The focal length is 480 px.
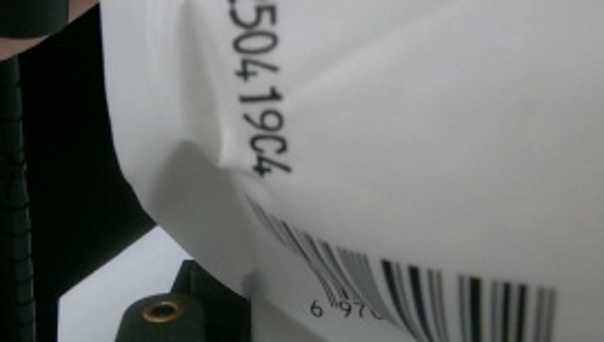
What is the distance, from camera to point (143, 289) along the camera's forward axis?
343mm

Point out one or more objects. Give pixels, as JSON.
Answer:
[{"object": "crinkly white pack", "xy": [485, 165]}]

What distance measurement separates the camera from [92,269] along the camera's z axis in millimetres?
425

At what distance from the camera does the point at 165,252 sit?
373mm

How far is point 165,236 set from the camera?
1.288ft

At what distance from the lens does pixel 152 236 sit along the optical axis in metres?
0.41

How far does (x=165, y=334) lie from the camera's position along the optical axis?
71 millimetres
